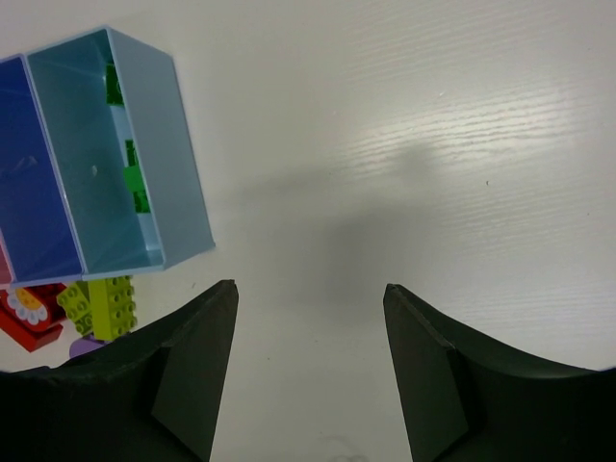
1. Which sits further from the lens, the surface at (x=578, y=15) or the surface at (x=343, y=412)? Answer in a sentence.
For the surface at (x=343, y=412) versus the surface at (x=578, y=15), the deeper object is the surface at (x=343, y=412).
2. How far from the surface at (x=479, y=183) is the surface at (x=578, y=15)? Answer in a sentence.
As the crow flies, the surface at (x=578, y=15) to the surface at (x=479, y=183) is 11.9 centimeters.
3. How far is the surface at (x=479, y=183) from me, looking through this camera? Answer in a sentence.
The surface at (x=479, y=183) sits 27.3 centimeters from the camera.
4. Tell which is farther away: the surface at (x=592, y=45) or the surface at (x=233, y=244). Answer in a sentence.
In this photo, of the surface at (x=592, y=45) and the surface at (x=233, y=244), the more distant one is the surface at (x=233, y=244).
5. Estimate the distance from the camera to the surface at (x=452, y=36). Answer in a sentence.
Along the camera's viewing axis, the surface at (x=452, y=36) is 25.9 centimeters out.
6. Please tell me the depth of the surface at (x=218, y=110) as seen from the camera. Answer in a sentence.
From the lens, the surface at (x=218, y=110) is about 31.1 centimeters away.
